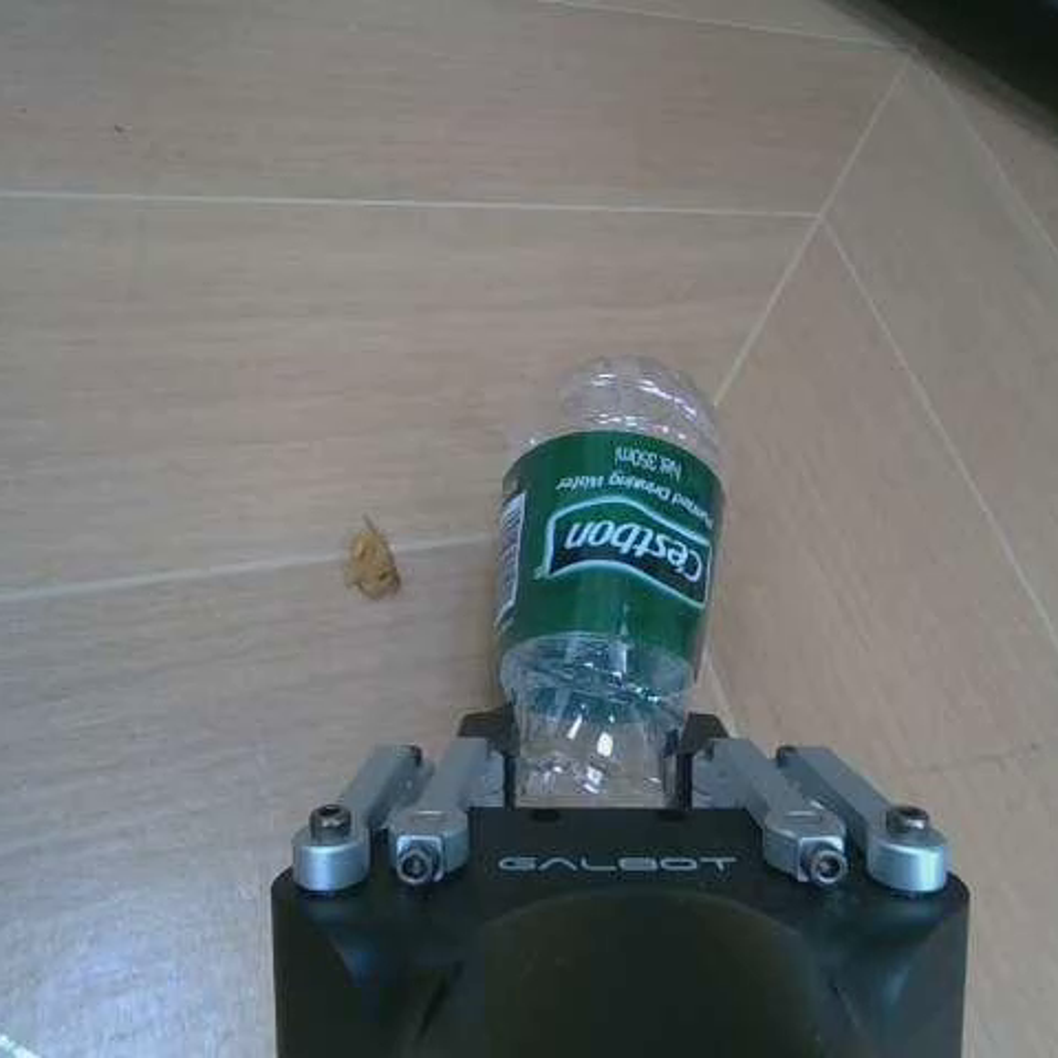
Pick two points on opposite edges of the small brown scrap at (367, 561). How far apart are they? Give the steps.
Real span ≈ 2.0 cm
Opposite edges: (358, 530), (379, 597)
Span in the image = sqrt((379 - 358)^2 + (597 - 530)^2) = 70 px
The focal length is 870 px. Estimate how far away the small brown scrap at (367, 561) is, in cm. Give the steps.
Distance = focal length * real span / span in the image = 870 * 2.0 / 70 = 24.9 cm
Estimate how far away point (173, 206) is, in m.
0.29
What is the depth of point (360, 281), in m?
0.29
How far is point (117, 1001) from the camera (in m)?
0.18
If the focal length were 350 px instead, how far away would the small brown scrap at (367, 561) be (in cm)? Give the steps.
Distance = focal length * real span / span in the image = 350 * 2.0 / 70 = 10.0 cm
